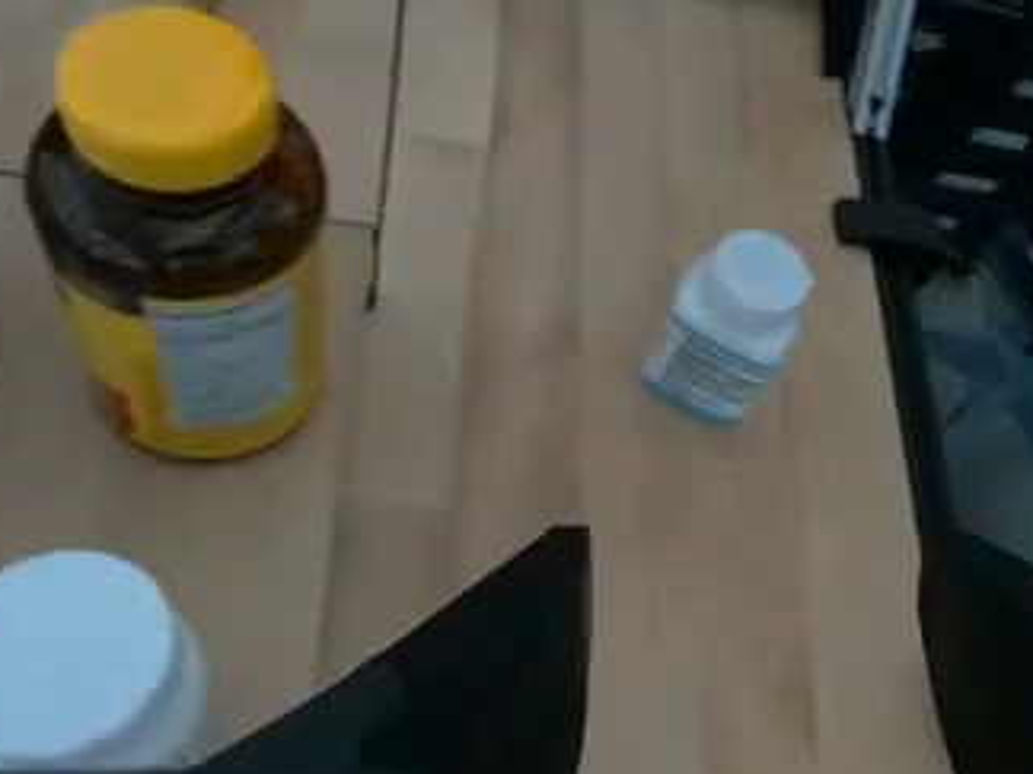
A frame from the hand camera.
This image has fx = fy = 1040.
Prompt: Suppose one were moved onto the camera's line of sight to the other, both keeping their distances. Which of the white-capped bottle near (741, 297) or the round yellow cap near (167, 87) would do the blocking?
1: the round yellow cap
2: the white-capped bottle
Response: 1

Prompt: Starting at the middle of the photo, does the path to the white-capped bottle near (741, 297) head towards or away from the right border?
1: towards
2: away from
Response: 1

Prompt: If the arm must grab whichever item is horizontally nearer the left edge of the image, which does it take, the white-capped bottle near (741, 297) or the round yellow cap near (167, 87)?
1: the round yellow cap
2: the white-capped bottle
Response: 1

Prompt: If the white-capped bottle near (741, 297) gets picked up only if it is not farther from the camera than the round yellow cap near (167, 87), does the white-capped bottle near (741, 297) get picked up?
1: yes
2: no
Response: 2

